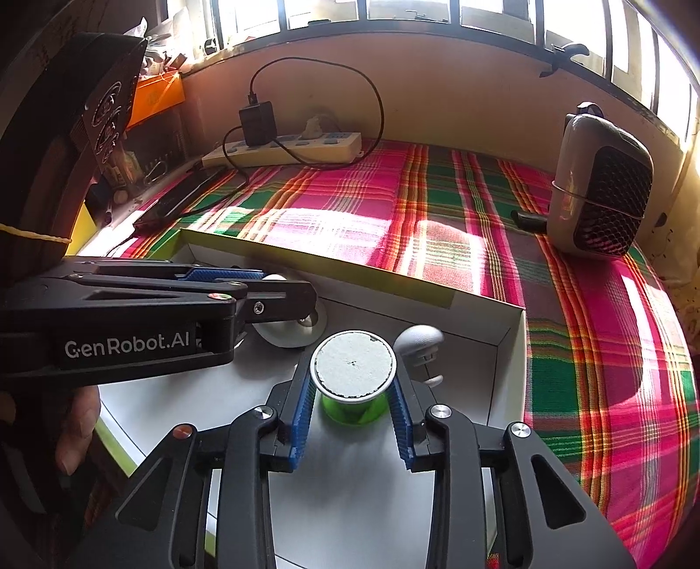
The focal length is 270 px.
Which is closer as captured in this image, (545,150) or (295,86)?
(545,150)

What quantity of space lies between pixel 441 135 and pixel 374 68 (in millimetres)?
155

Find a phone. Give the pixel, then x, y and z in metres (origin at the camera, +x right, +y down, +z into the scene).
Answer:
(184, 197), at (-0.206, -0.121, 0.279)

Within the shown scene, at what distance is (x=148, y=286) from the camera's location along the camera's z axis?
0.067 m

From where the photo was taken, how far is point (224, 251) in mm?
177

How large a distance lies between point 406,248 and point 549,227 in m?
0.143

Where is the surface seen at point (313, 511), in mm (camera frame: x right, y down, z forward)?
(-15, 96, 89)

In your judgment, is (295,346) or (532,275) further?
(532,275)

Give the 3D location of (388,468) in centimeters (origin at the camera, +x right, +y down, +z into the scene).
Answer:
(1.8, 7.8, 10.1)

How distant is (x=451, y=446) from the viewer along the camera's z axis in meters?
0.061

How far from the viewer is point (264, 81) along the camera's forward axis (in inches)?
13.93

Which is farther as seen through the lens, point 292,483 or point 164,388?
point 164,388

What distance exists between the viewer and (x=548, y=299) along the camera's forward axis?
0.520 ft

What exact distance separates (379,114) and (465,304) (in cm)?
38.1

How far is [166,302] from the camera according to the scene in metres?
0.052

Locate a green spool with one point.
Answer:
(355, 407)

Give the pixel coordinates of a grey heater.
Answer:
[604,197]

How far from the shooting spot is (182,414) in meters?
0.120

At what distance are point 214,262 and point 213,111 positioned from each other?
0.445 m

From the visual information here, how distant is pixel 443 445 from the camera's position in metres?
0.065
